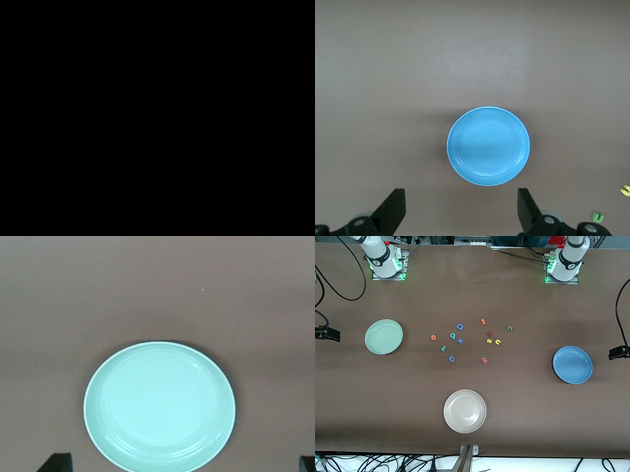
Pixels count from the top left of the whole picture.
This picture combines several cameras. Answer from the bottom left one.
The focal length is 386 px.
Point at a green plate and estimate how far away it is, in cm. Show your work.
Position in the image: (159, 409)
Edges: (83, 409), (235, 409)
Span in pixels = 235 - 83 = 152 px
Actual span ≈ 19.7 cm
Distance = focal length × actual span / span in pixels = 386 × 19.7 / 152 = 50.0 cm
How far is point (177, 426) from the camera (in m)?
0.53
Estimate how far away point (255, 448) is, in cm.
55.1
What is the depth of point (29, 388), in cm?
51.2
